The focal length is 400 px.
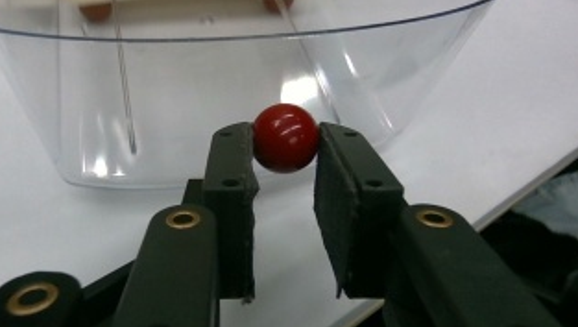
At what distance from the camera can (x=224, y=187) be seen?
7.5 centimetres

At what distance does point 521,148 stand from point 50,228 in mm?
189

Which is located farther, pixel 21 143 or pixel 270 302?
pixel 21 143

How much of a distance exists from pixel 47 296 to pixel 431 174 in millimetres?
141

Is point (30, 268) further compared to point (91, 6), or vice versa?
point (91, 6)

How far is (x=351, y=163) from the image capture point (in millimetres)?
88

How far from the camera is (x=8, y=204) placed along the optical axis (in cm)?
12.5

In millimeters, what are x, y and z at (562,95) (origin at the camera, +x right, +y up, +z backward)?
(137, 34, -213)

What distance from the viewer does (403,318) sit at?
7.7 cm

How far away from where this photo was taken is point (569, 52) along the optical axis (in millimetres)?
241

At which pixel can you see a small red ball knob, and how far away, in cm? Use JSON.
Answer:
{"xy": [285, 137], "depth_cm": 10.4}

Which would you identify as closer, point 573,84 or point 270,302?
point 270,302

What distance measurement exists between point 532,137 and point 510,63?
0.184 feet

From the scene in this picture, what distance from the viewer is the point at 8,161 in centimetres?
13.5

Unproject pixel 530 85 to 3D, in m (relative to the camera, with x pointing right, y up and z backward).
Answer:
(0.122, 0.039, -0.213)

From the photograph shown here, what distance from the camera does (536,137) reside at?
7.40 inches

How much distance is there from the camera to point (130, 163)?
13.0 cm
